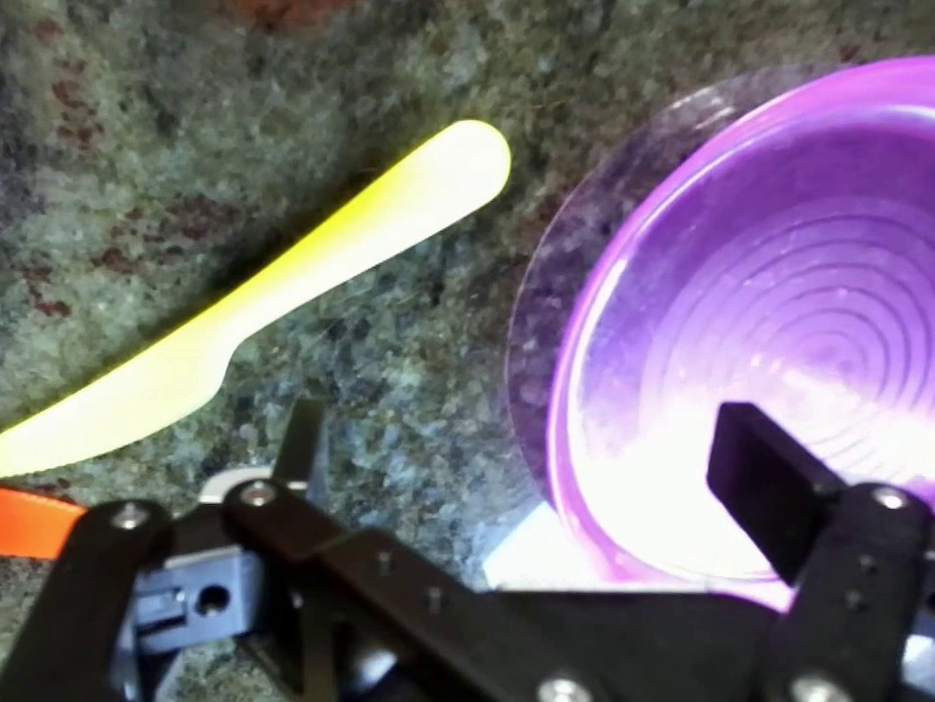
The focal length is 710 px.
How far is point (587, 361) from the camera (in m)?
0.213
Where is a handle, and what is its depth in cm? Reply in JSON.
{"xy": [448, 176], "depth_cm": 18.9}
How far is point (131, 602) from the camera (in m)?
0.090
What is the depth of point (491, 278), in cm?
20.6
